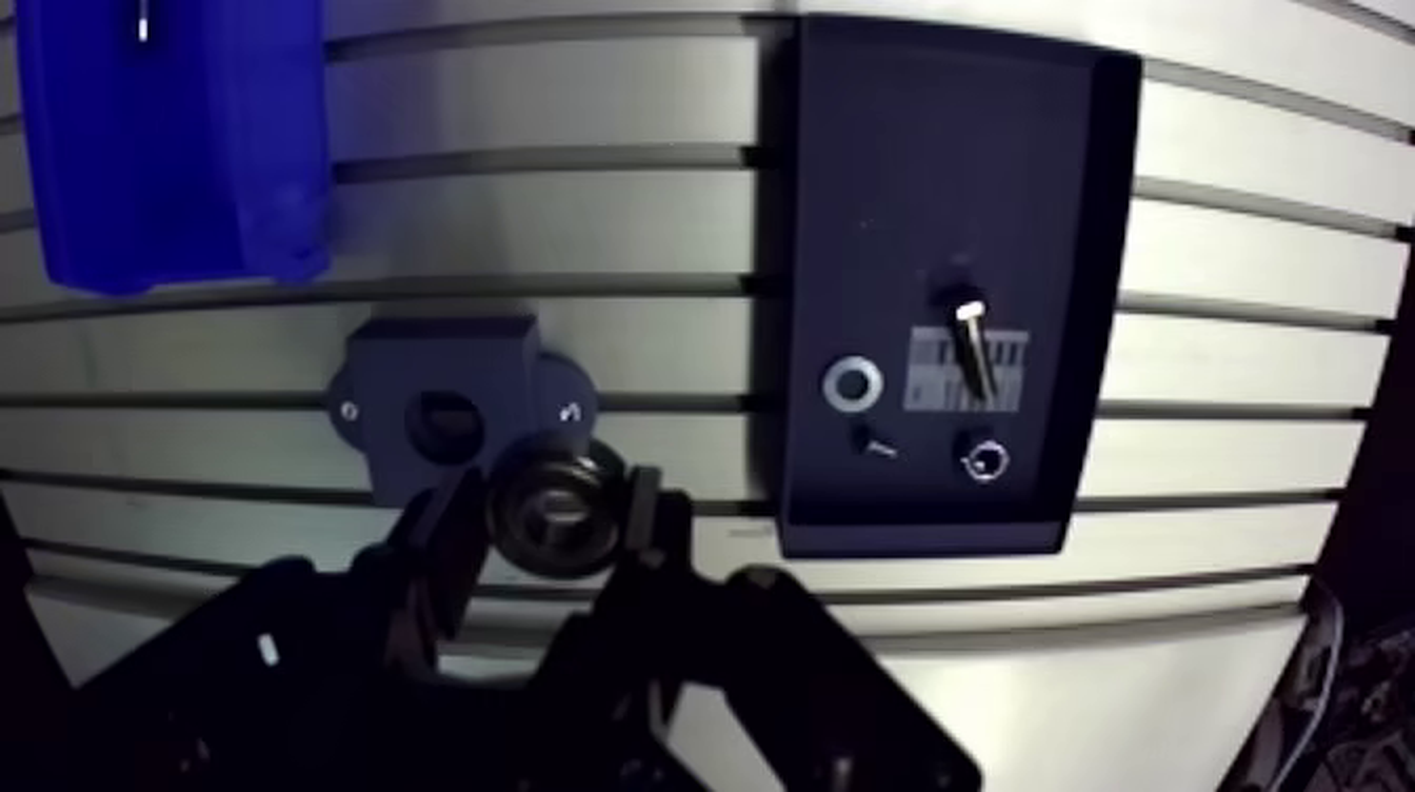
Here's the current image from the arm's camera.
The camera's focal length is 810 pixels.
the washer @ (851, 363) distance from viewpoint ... 31.0 centimeters
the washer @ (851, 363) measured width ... 2.4 centimeters
